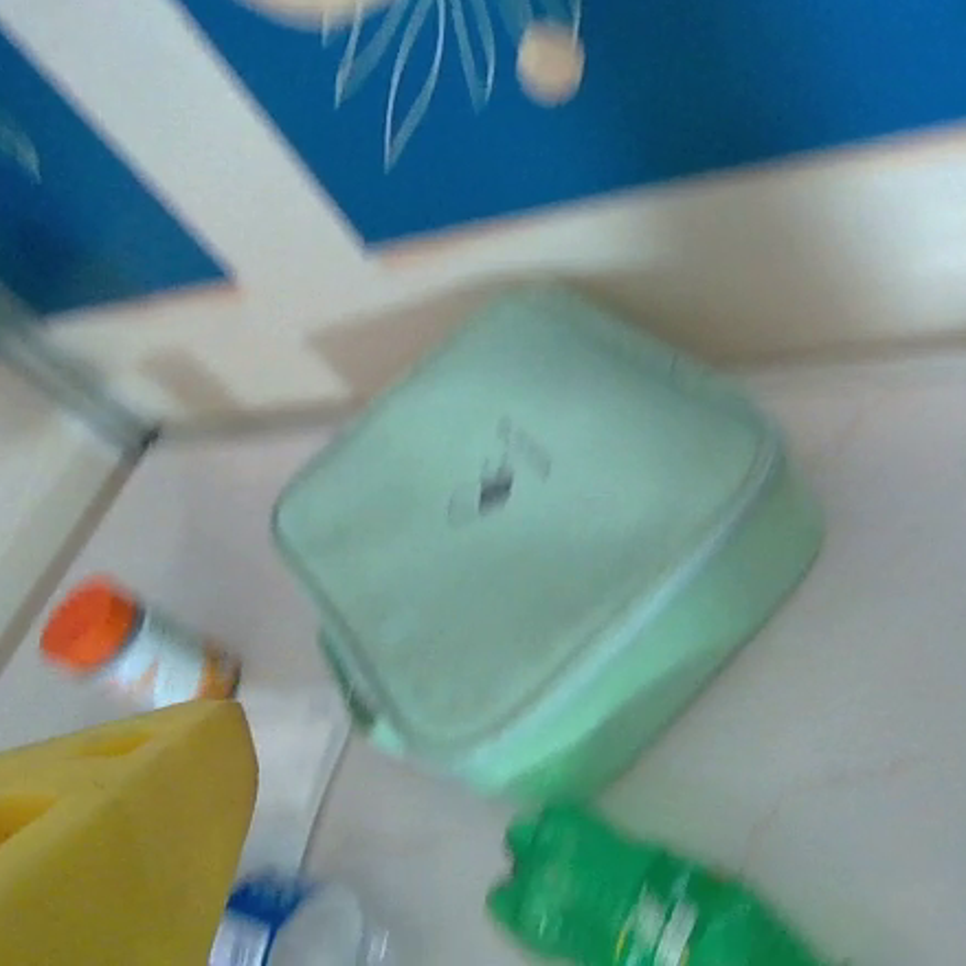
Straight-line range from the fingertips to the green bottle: 27.5 centimetres.
